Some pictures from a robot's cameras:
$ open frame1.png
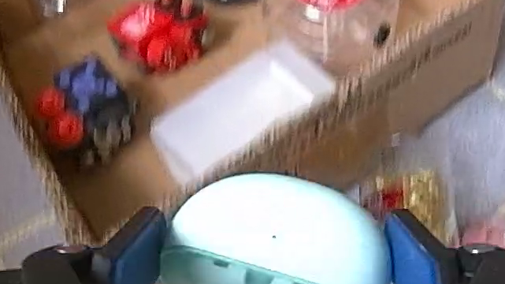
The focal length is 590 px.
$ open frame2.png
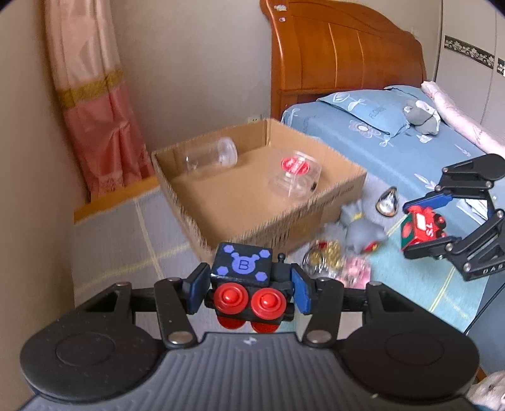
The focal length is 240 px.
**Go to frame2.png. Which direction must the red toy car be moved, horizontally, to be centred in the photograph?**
left

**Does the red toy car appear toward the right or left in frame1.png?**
left

